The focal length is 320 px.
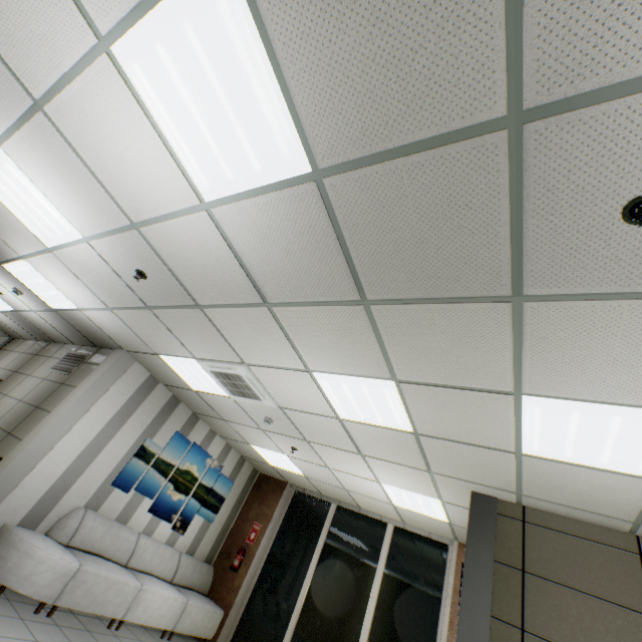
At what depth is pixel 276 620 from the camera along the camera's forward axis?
636cm

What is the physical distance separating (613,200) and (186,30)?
2191 millimetres

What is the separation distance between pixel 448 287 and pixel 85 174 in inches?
121

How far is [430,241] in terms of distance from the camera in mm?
1908

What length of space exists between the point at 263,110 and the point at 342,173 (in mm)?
537

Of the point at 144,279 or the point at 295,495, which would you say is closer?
the point at 144,279

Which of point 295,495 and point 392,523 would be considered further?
point 295,495

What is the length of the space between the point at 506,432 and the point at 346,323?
1821mm

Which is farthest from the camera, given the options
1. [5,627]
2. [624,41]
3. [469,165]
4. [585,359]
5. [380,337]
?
[5,627]

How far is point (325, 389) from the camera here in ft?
12.4

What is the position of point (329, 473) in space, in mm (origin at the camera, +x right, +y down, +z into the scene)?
(165, 2954, 6199)

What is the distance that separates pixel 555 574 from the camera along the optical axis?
3.37 meters

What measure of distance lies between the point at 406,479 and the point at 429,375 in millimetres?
2779

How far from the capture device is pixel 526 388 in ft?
8.09

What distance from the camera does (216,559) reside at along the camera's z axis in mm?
7480

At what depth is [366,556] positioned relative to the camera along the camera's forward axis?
6.57 m

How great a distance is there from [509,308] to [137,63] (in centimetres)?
264

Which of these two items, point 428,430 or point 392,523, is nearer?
point 428,430

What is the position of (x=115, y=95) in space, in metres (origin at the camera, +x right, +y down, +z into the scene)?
(-1.31, -1.44, 2.05)

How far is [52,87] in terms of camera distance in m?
2.22

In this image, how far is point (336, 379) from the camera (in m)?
3.51

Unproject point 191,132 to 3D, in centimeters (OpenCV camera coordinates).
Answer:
(-82, -119, 203)

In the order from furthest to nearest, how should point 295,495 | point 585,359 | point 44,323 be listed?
1. point 295,495
2. point 44,323
3. point 585,359
